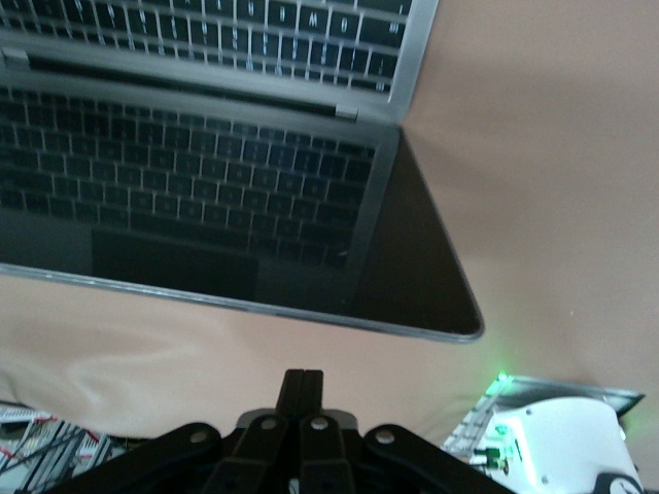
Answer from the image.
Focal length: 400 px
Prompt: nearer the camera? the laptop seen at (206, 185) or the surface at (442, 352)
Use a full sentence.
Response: The nearer to the camera, of the laptop seen at (206, 185) and the surface at (442, 352), is the laptop seen at (206, 185).

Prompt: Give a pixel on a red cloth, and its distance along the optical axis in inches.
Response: This image doesn't seem to have a red cloth in it.

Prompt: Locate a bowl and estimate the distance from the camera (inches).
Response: I can't find the bowl in this picture.

